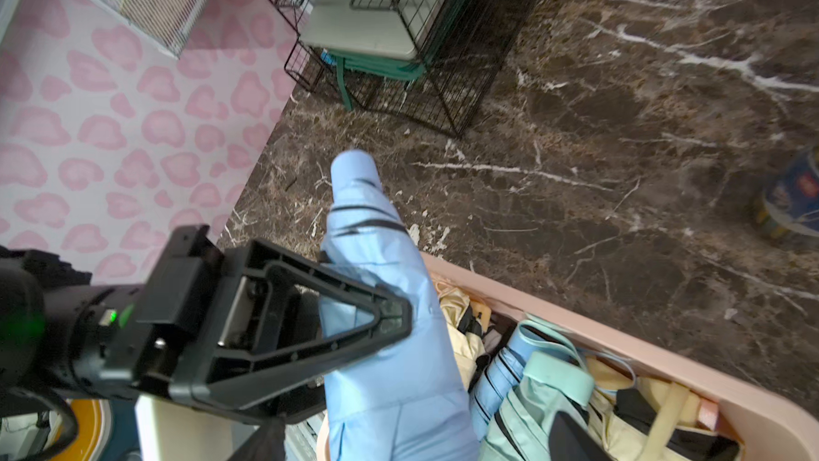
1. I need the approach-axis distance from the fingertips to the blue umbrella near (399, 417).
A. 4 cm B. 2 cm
B. 2 cm
